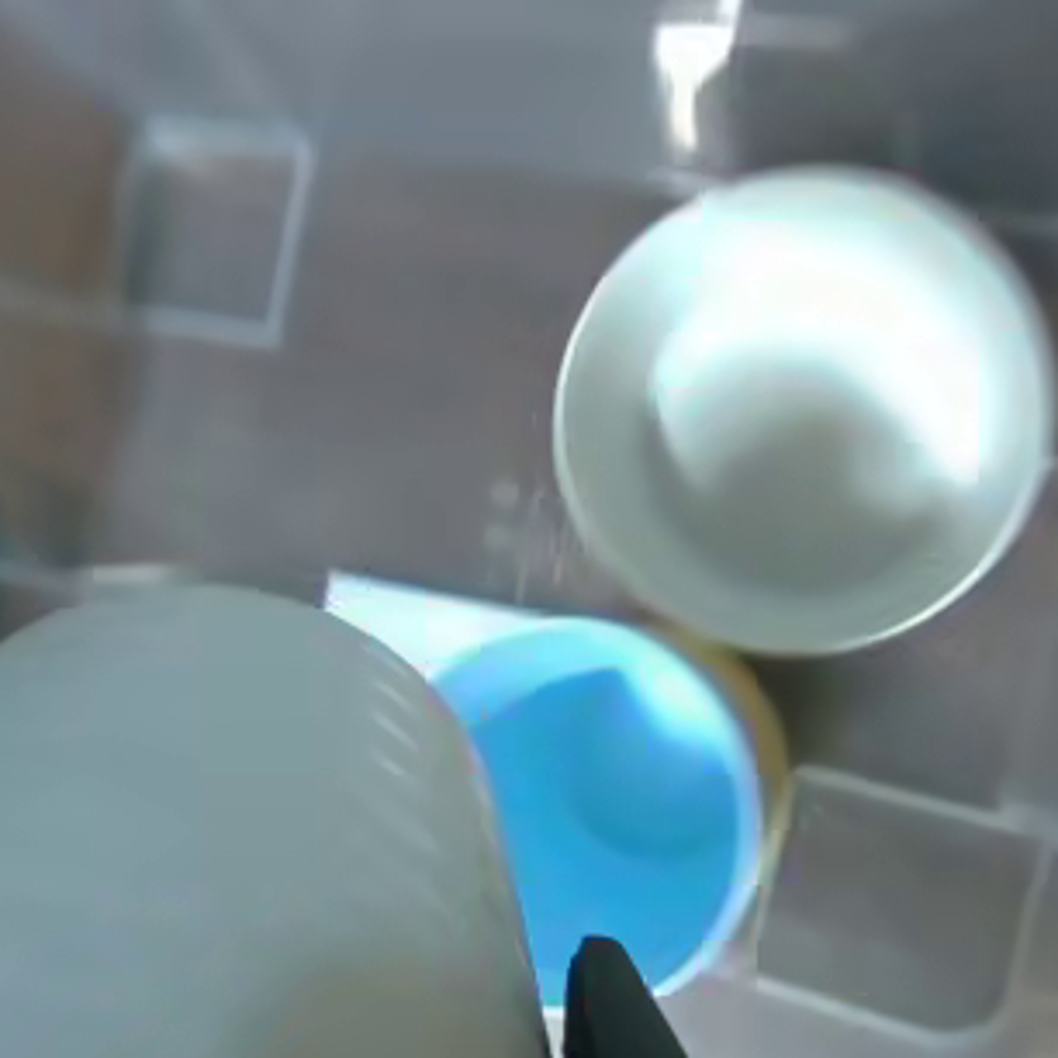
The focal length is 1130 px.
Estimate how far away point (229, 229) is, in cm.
40.5
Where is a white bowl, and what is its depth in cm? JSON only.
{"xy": [807, 385], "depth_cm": 32.2}
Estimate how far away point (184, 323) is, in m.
0.412
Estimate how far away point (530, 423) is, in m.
0.368
